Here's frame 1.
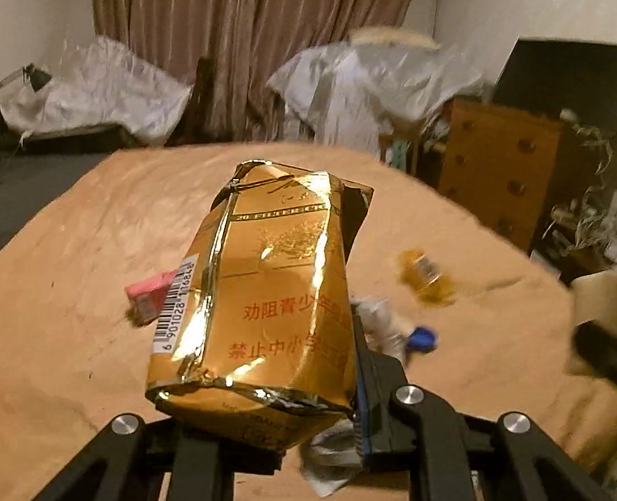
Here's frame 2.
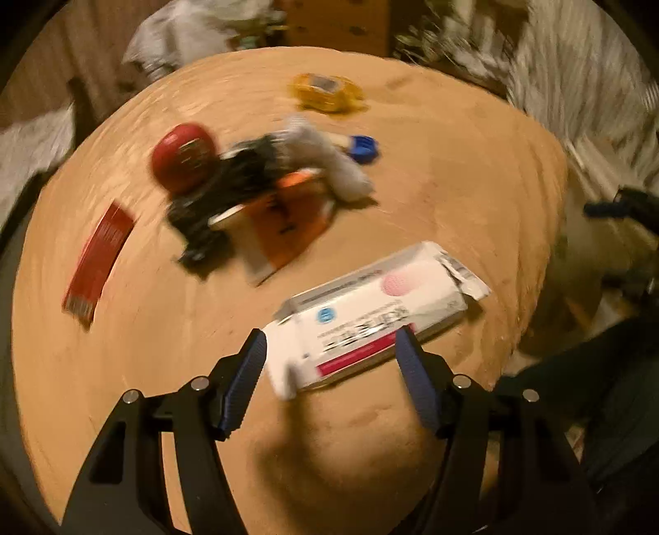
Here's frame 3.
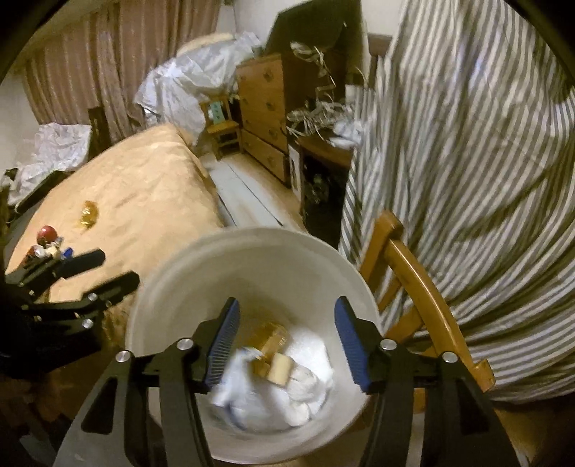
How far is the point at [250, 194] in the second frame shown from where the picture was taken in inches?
Approximately 5.7 in.
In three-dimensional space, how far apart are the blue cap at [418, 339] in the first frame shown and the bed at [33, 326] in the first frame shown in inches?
Approximately 19.0 in.
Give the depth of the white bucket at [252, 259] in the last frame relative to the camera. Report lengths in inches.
Approximately 10.6 in.
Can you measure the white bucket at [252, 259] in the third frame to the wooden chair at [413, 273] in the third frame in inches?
Approximately 7.9 in.
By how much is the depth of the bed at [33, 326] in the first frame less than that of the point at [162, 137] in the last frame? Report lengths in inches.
17.8 in.
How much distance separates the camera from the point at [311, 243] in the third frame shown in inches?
Approximately 9.7 in.
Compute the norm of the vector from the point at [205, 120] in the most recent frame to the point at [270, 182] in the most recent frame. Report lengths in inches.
Approximately 38.4 in.
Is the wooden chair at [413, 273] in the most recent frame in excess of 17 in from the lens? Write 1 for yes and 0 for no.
0
